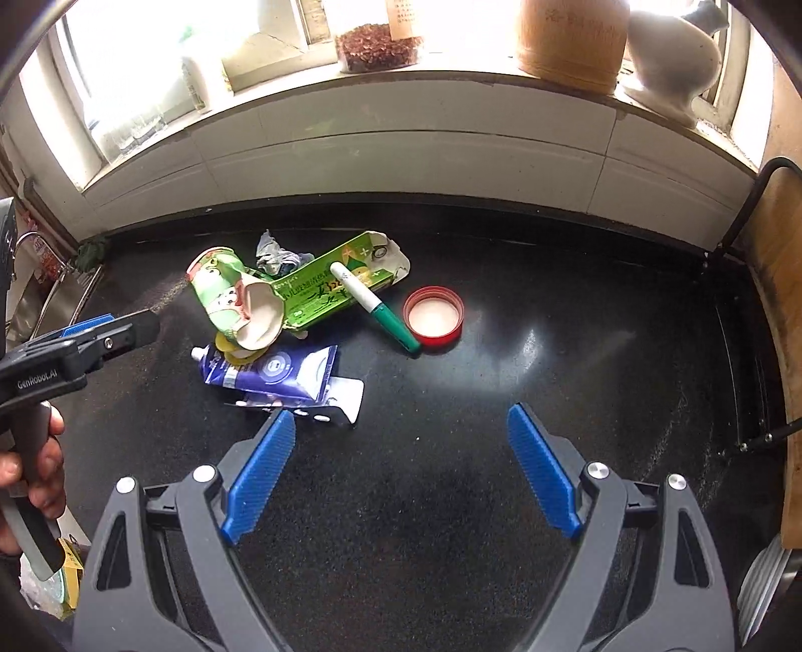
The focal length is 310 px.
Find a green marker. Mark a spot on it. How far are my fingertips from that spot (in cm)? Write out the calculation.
Where the fingertips would meet: pixel (406, 413), depth ≈ 12.9 cm
Green marker: pixel (388, 320), depth ≈ 24.7 cm
Forward = object depth − fingertip depth = 24.7 − 12.9 = 11.8 cm
Right of the fingertips ≈ -1.3 cm
Down from the fingertips ≈ -4.3 cm
Total distance = √(forward² + right² + down²) = √(11.8² + (-1.3)² + (-4.3)²) = 12.6 cm
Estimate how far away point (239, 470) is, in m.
0.074
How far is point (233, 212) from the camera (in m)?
0.344
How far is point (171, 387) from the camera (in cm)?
26.5
